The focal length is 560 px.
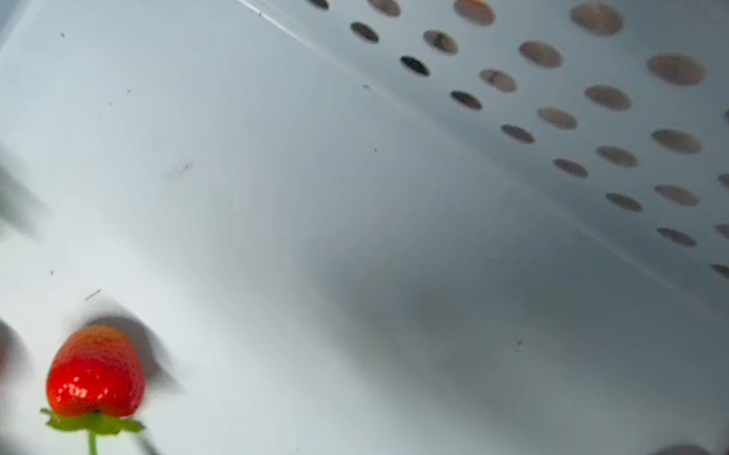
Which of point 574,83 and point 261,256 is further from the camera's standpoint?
point 261,256

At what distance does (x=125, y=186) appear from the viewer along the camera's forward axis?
0.492ft

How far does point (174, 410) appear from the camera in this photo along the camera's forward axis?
15.3 cm

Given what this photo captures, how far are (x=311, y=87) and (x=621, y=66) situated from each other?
77mm

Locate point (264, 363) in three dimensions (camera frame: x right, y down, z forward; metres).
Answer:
(-0.030, 0.037, 0.160)

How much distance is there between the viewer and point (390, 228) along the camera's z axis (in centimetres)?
17.0

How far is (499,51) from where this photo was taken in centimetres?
13.0

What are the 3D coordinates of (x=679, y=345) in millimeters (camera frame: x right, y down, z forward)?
(85, 31, 190)

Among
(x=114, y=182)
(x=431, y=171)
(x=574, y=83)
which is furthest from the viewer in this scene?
(x=431, y=171)

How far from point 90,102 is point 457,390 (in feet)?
0.43

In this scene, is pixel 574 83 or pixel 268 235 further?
pixel 268 235

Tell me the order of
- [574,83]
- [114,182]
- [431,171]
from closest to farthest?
[574,83], [114,182], [431,171]

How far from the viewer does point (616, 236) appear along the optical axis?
0.591ft

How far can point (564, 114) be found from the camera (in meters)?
0.14

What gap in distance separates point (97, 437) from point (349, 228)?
0.09 meters

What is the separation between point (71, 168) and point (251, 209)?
54 mm

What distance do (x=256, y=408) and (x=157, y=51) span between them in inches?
3.97

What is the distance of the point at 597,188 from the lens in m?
0.16

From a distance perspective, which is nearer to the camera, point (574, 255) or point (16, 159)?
point (16, 159)

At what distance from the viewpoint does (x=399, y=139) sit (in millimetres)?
171

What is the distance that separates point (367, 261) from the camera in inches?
6.60

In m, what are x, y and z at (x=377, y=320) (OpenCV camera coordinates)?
(0.002, 0.025, 0.168)
